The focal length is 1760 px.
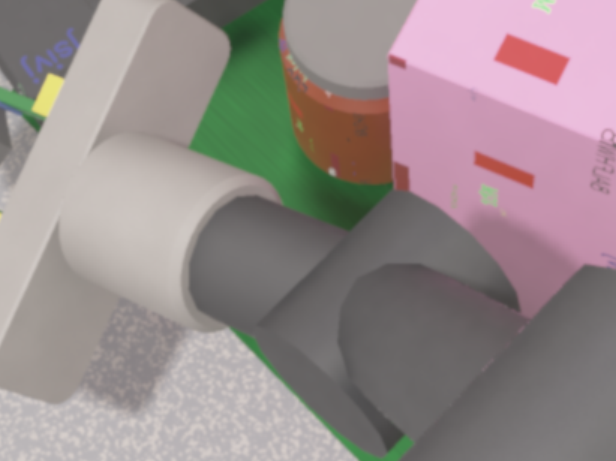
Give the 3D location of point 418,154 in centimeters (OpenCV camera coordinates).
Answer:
(4.3, -2.9, 68.3)

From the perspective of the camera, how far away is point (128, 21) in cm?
65.0

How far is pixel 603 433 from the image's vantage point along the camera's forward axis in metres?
0.38

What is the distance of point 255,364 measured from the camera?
2.602ft

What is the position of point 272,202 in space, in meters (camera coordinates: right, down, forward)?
(-0.013, -0.010, 0.615)

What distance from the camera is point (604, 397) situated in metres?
0.38

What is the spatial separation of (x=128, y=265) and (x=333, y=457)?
0.19 metres

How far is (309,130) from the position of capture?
0.80m

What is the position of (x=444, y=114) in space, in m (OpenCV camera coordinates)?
(0.050, -0.042, 0.641)

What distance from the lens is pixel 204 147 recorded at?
838mm

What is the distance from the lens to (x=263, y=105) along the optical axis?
0.84 metres

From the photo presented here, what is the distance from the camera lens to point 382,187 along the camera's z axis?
32.42 inches

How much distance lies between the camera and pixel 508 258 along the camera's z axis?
2.395 ft
